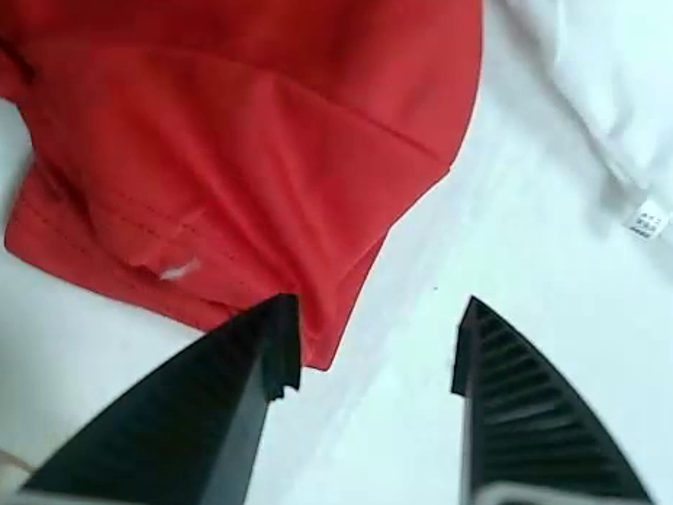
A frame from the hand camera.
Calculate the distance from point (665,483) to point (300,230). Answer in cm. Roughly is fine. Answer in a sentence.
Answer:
I'd say 21 centimetres.
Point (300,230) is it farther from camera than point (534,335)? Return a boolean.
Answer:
false
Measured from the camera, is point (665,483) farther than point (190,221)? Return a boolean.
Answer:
true
